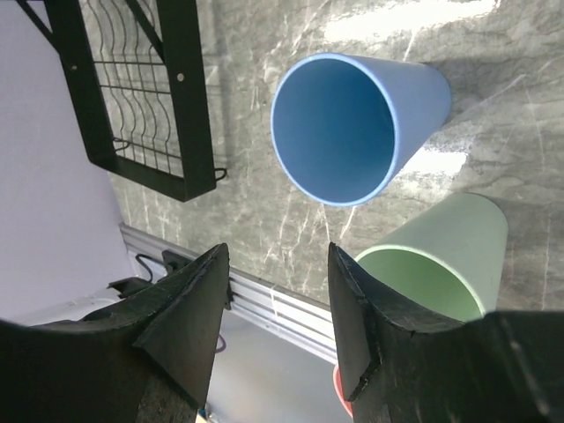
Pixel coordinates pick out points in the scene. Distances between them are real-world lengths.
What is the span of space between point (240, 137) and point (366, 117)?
19.9 centimetres

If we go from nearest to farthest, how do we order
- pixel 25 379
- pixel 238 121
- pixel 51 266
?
pixel 25 379 → pixel 238 121 → pixel 51 266

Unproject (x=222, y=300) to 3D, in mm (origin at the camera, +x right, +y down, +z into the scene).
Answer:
(-26, 36, 135)

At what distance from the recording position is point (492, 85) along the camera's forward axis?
0.803 feet

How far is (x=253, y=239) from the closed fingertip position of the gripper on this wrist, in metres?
0.35

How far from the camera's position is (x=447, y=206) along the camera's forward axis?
25.6 centimetres

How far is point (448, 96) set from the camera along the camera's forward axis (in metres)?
0.26

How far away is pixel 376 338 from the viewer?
6.2cm

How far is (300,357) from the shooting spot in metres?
0.53

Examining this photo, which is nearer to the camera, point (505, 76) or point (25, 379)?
point (25, 379)

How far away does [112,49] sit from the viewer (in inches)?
21.34

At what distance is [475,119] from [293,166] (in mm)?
147

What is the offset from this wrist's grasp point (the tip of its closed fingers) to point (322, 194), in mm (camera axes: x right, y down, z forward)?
(27, -28, 72)

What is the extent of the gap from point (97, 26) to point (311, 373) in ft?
2.11

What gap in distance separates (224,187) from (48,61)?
1.560 ft

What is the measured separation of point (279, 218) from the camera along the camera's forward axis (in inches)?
17.55

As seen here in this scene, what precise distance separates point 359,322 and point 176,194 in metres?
0.42

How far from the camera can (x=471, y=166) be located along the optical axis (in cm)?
27.4

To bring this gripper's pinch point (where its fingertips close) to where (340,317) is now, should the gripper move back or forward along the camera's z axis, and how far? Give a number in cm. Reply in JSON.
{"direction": "back", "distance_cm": 4.0}

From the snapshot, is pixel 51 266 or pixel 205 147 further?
pixel 51 266

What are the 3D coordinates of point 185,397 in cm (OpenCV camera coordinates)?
(-2.7, 5.0, 9.1)

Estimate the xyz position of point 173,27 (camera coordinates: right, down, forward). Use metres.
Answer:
(-0.119, -0.188, 0.355)

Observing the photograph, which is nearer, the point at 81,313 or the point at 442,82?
the point at 442,82

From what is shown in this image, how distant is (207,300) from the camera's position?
0.11 m

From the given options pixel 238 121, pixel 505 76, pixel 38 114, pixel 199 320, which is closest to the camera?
pixel 199 320

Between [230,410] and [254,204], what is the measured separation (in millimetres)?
606

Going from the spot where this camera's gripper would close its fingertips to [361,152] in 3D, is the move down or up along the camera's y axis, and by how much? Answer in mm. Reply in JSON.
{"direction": "up", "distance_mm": 62}
